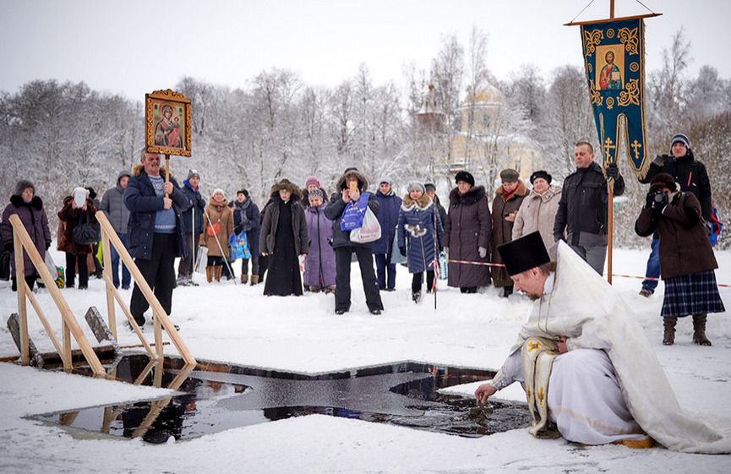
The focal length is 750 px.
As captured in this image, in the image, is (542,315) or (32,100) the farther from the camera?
(32,100)

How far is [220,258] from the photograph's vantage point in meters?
15.3

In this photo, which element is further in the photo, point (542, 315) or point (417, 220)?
point (417, 220)

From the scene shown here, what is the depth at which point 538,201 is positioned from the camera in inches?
412

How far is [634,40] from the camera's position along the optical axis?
9422 mm

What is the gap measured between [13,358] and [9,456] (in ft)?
12.0

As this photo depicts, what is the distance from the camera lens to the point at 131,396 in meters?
5.40

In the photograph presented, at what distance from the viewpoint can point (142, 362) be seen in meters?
7.05

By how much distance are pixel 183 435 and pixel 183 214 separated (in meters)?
10.6

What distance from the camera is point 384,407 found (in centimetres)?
521

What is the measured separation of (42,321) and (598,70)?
7.13m

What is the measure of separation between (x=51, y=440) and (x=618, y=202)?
2372 centimetres

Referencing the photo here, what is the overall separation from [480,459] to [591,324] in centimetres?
90

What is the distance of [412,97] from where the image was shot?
42812mm

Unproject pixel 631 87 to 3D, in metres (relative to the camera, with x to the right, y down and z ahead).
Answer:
(3.36, -1.89, 9.49)

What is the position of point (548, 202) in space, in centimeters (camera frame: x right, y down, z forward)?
(251, -48, 1034)

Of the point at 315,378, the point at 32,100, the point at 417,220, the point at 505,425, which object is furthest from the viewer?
the point at 32,100

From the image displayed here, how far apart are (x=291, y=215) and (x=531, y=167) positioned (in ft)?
143

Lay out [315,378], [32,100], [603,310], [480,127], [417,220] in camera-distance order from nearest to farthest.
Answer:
[603,310] → [315,378] → [417,220] → [480,127] → [32,100]

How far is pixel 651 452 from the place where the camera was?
12.2ft

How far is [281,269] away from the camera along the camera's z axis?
1194 centimetres

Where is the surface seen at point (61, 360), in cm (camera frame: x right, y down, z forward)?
(-290, 117, 716)

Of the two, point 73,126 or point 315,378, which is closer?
point 315,378
